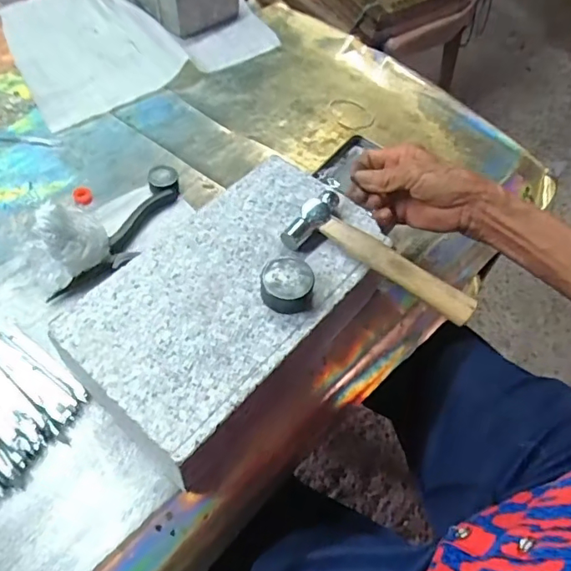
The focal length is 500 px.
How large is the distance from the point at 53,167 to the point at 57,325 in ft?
0.92

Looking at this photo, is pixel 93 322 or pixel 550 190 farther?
pixel 550 190

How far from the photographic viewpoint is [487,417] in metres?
0.47

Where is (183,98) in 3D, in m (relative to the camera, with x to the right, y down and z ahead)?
(-0.129, -0.236, 0.635)

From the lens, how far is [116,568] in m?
0.35

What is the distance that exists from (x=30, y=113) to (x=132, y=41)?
18.6cm

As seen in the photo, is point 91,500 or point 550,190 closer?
point 91,500

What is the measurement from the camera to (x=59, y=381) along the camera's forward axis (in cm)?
40.8

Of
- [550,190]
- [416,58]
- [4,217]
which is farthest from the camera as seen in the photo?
[416,58]

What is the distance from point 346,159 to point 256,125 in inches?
4.90

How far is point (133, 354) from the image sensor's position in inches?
13.66

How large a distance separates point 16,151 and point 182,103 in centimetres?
20.0

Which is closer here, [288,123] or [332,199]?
[332,199]

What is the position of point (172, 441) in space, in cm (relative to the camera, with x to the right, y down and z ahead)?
(-7.1, 9.7, 31.5)

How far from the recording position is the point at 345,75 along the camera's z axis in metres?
0.67

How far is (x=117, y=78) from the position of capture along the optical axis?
0.66m

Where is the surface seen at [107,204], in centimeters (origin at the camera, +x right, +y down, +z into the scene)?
(-18.8, -8.5, 53.2)

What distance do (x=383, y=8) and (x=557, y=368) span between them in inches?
33.26

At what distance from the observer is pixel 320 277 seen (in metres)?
0.39

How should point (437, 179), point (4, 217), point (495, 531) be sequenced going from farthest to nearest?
point (4, 217)
point (437, 179)
point (495, 531)

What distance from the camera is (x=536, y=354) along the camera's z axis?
3.515 ft

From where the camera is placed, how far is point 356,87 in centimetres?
66.0

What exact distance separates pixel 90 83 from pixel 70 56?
68mm
